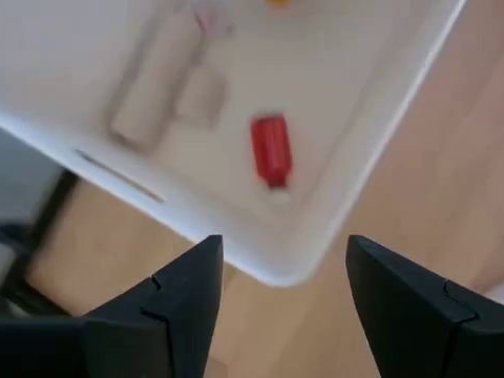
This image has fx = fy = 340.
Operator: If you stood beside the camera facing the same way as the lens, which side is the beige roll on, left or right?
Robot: left
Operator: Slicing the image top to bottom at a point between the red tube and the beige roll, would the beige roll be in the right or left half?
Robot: left
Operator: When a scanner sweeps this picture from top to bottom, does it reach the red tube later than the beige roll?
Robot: yes
